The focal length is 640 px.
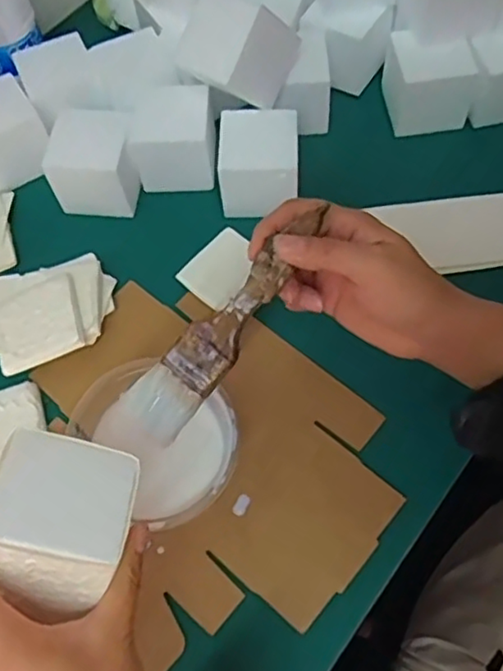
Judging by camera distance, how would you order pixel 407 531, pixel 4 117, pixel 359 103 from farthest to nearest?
pixel 359 103
pixel 4 117
pixel 407 531

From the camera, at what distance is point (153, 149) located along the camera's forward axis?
0.54 meters

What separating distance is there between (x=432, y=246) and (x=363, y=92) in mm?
190

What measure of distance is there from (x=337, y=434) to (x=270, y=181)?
214 millimetres

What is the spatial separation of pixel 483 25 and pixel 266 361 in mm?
344

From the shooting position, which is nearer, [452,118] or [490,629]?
[490,629]

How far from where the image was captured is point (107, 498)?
1.063 feet

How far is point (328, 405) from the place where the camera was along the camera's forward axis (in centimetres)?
49.5

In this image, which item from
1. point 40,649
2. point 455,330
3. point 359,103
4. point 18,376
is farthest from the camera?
point 359,103

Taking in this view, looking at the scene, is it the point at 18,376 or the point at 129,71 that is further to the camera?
the point at 129,71

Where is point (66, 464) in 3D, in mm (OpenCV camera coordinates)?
(-94, 66, 328)

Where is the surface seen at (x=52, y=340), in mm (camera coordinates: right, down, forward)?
(-156, 4, 504)

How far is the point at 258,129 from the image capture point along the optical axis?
541mm

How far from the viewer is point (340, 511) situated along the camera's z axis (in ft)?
1.51

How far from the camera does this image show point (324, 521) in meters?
0.46

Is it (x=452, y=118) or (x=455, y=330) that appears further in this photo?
(x=452, y=118)

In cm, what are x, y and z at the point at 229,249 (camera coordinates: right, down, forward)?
(-1.9, -7.4, 55.5)

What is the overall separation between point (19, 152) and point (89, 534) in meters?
0.39

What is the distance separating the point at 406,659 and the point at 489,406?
0.24 metres

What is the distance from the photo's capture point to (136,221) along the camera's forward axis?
0.59 metres

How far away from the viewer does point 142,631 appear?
43.1 centimetres

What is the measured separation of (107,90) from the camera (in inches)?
22.44

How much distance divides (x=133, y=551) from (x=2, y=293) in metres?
0.30
